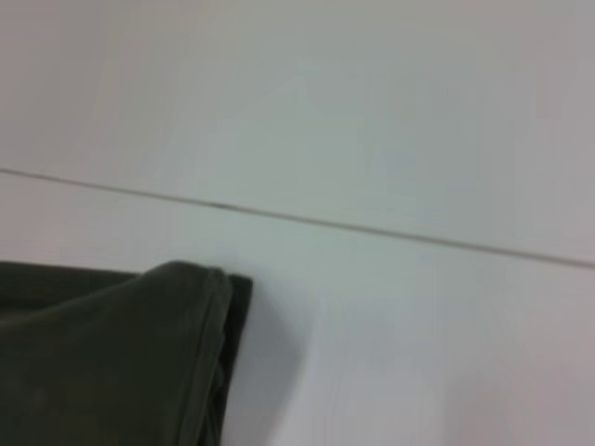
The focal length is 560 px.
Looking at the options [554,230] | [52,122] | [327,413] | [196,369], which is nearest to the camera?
[196,369]

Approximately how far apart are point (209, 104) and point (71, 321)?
0.607ft

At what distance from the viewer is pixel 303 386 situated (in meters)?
0.27

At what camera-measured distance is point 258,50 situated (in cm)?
40.9

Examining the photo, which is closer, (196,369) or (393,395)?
(196,369)

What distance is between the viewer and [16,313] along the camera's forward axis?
0.29 meters

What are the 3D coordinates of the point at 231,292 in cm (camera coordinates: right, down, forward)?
(-3.6, 3.3, 27.8)

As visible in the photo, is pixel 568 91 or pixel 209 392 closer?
pixel 209 392

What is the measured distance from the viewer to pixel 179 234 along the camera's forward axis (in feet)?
1.04

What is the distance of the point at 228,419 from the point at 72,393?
7.2cm

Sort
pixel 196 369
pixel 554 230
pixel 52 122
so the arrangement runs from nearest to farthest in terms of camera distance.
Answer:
pixel 196 369
pixel 554 230
pixel 52 122

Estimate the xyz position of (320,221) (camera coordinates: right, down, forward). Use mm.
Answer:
(10, -2, 325)

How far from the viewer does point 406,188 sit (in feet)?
1.12

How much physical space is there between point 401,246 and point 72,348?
0.575 ft

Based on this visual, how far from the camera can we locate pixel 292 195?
0.34 m

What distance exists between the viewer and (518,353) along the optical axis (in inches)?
11.11

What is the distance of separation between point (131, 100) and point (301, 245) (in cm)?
16.0

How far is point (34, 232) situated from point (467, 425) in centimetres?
24.8

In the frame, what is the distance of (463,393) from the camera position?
270mm

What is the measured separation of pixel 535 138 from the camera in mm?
365

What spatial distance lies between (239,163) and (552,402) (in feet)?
0.70

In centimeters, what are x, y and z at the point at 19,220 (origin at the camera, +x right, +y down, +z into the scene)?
(-16.0, -0.3, 32.2)

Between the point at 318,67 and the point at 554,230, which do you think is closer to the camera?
the point at 554,230
